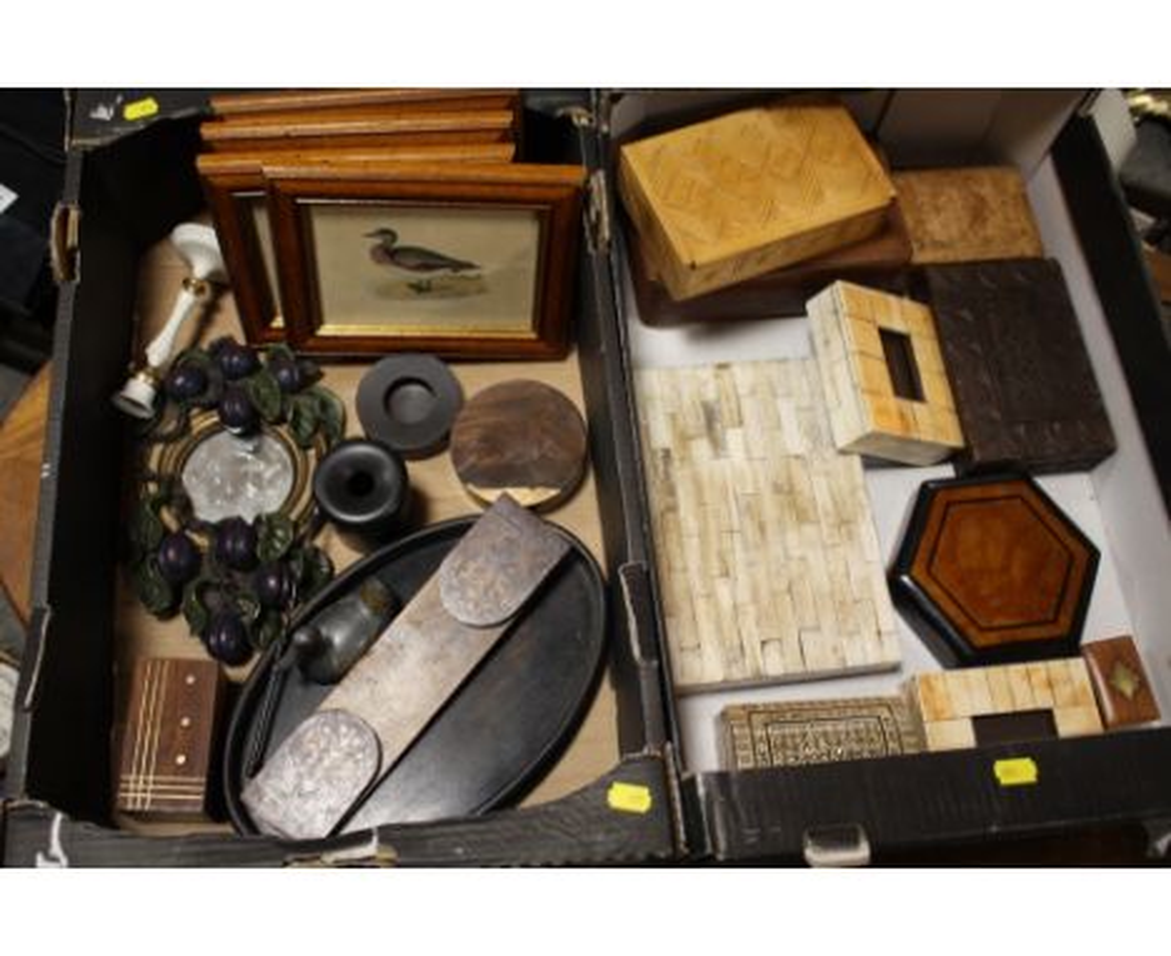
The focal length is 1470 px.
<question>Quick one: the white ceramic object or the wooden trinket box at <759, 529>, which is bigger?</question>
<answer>wooden trinket box</answer>
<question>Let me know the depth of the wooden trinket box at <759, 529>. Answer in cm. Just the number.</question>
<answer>106.6</answer>
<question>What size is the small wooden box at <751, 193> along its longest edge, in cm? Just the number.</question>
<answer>18.4</answer>
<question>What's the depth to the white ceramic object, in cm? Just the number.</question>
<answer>109.8</answer>
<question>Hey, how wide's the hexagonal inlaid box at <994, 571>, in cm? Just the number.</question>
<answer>14.4</answer>
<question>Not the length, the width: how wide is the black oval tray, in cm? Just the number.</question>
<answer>19.5</answer>
